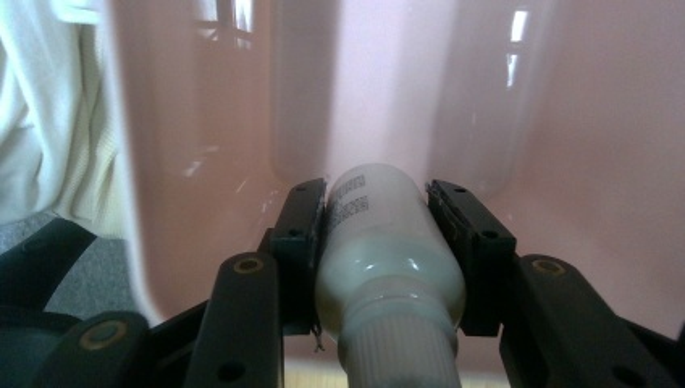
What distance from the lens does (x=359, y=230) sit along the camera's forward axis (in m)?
0.08

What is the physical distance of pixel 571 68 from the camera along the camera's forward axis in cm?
17.7

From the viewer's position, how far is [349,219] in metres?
0.08

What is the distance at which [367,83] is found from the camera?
189 mm

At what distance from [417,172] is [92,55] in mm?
206

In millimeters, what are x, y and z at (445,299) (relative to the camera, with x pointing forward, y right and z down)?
(71, 21, 21)

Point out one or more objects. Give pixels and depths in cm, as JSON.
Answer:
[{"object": "white bottle", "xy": [388, 243], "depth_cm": 7.3}]

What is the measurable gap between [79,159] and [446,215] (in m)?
0.26

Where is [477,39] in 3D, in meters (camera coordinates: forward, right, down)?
(0.179, 0.069, -0.079)

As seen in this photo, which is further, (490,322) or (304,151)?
(304,151)

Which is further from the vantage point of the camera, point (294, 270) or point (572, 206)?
point (572, 206)

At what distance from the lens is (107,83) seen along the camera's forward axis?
0.22 m

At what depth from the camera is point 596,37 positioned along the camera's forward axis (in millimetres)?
168

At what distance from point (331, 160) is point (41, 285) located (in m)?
0.33

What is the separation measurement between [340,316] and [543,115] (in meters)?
0.17

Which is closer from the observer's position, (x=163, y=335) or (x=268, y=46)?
(x=163, y=335)

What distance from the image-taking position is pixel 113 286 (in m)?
0.95

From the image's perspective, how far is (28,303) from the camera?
32.0 centimetres
